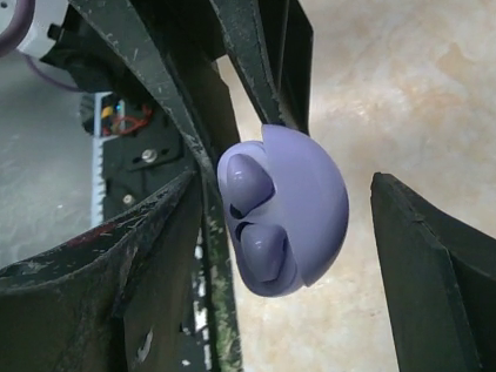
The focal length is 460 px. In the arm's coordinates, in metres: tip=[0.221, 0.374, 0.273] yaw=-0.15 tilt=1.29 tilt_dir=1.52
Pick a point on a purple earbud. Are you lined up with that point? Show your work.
Purple earbud: at (283, 191)
Where the gripper would land, going straight down: (289, 181)
Gap right in the image ≈ 0.005 m
Gap up in the image ≈ -0.009 m
Image right, in the arm's axes = (cos(yaw), sin(yaw)) = (cos(-0.15), sin(-0.15)) = (0.989, -0.149)
Image up, in the arm's axes = (-sin(yaw), cos(yaw)) = (0.149, 0.989)
Move = gap right × image right + gap up × image up = 0.005 × (0.989, -0.149) + (-0.009) × (0.149, 0.989) = (0.004, -0.010) m
New position = tip + move = (0.221, 0.374) + (0.004, -0.010) = (0.225, 0.364) m
Length of the move = √(0.004² + (-0.010)²) = 0.011 m
Lined up (within 0.02 m)? 0.011 < 0.02, so yes
